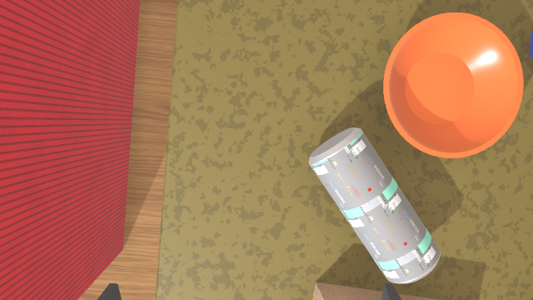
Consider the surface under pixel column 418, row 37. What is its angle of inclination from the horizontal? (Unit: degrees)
49°
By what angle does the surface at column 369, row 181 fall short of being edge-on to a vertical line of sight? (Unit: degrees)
82°
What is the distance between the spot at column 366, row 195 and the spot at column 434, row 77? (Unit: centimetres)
13 cm
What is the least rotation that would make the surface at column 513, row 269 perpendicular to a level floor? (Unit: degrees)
90°
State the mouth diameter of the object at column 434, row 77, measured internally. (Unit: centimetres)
11 cm
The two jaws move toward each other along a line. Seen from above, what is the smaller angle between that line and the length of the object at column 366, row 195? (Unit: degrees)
56°
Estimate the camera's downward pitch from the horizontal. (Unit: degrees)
85°
